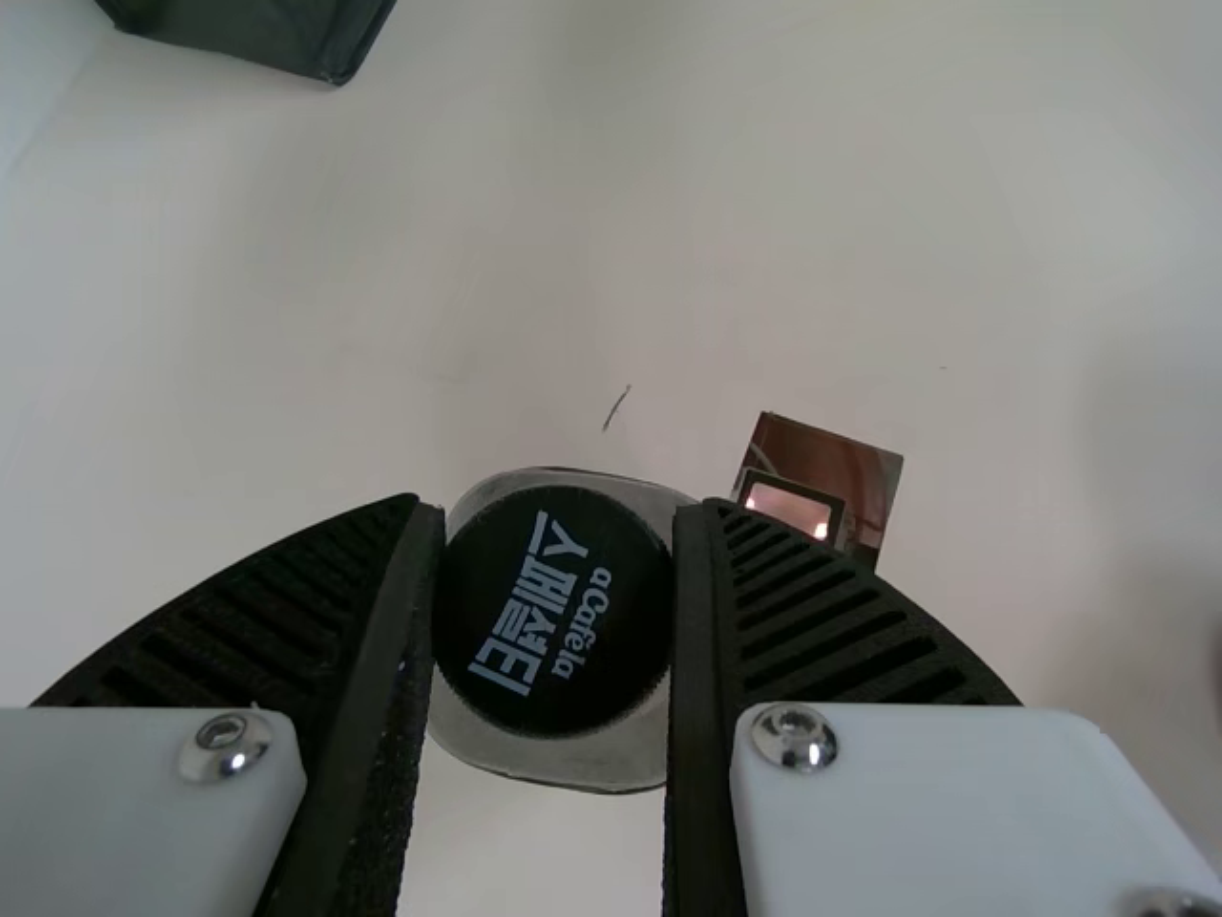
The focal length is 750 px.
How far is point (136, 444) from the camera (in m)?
0.31
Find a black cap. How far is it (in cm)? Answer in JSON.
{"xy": [554, 587], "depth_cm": 11.2}
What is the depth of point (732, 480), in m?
0.29
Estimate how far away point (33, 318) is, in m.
0.33
